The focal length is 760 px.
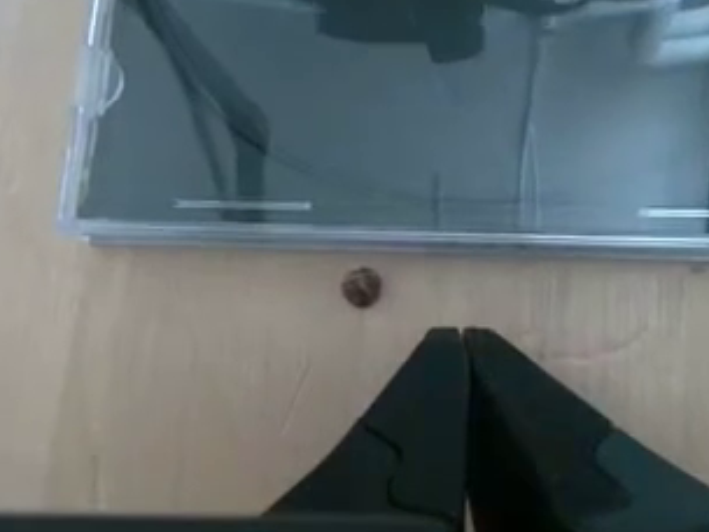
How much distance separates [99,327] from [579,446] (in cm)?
7.5

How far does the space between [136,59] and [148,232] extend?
29 millimetres

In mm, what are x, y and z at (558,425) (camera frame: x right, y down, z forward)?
(21, 16, 77)

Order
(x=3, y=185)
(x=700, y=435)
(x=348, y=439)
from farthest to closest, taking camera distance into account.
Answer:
(x=3, y=185) > (x=700, y=435) > (x=348, y=439)

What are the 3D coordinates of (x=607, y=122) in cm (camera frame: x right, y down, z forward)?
(3.7, -2.1, 11.1)

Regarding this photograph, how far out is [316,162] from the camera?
0.384 feet

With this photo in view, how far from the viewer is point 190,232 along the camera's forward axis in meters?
0.12

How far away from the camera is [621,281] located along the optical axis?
0.11m

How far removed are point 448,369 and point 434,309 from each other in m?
0.02

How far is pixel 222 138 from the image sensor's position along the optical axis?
0.394 ft

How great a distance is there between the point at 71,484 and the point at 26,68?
67mm

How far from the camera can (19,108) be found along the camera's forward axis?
0.13 metres

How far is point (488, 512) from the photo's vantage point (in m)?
0.09

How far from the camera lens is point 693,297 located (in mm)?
104

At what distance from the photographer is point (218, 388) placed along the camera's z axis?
0.11 metres

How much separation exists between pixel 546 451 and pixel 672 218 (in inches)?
1.97

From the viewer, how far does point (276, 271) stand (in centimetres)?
11.4

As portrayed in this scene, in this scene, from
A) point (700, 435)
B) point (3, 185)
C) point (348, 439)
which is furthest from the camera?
point (3, 185)

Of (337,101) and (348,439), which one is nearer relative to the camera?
(348,439)

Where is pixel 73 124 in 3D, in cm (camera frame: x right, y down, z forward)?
(-4.5, -2.3, 12.3)

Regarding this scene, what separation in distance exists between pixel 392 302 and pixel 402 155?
0.02 meters

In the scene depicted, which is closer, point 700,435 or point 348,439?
point 348,439

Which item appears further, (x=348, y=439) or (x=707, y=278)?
(x=707, y=278)
